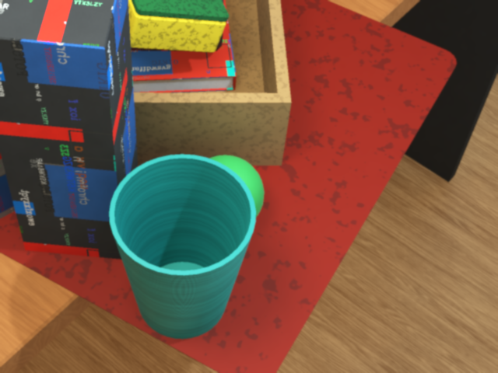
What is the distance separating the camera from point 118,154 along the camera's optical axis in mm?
565

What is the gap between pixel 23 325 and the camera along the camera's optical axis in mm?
613

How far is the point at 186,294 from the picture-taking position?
54.5cm

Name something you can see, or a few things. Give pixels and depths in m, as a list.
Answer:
- cup [182, 235]: 0.624 m

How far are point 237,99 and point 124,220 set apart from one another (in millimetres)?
136

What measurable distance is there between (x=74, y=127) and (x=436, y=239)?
102.8cm

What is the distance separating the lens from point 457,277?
56.03 inches

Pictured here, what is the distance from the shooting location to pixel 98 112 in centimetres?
51.7

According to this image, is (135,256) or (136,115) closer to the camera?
(135,256)

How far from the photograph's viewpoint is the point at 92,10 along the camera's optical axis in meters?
0.49

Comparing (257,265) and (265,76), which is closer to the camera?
(257,265)

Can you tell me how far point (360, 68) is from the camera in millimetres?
776

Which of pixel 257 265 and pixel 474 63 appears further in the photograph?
pixel 474 63

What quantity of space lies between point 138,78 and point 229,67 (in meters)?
0.07

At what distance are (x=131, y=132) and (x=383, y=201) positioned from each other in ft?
3.07

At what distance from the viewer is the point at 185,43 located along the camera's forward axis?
2.236 ft

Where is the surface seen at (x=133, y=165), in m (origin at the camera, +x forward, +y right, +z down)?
(0.648, -0.083, -0.015)

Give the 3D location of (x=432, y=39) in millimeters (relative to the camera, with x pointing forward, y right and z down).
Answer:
(1353, 276, -222)
